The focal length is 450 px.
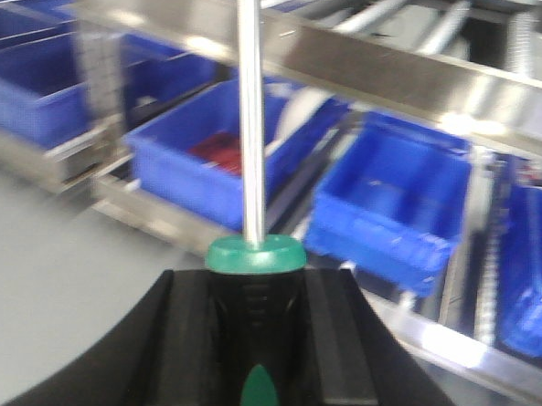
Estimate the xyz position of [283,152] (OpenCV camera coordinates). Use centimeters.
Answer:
(3.4, -13.3, 118.1)

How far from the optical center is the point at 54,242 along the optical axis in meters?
1.51

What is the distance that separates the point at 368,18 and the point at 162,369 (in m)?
0.95

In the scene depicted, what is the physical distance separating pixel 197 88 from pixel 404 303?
3.507ft

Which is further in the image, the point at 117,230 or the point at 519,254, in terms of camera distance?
the point at 117,230

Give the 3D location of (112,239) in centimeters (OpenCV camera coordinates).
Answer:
(-54.3, 12.6, 154.5)

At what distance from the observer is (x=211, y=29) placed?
0.77m

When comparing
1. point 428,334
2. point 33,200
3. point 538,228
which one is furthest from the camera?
point 33,200

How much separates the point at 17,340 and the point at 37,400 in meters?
1.39

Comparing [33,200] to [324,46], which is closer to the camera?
[324,46]

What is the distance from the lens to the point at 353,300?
3.95 inches

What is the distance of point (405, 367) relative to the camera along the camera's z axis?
0.263ft

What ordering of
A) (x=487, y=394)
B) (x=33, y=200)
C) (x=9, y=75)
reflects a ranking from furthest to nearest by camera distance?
1. (x=33, y=200)
2. (x=9, y=75)
3. (x=487, y=394)

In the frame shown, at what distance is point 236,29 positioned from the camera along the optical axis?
2.350ft

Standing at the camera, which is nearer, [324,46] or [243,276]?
[243,276]

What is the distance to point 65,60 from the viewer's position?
5.147 ft

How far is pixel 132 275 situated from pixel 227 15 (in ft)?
3.15

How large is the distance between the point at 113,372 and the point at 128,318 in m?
0.02

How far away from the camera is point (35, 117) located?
1.22 meters

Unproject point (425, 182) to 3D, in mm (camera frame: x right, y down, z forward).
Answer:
(451, -60, 1336)

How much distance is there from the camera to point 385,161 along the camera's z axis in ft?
4.48

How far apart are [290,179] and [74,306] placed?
0.74 m

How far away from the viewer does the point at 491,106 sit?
2.086 feet
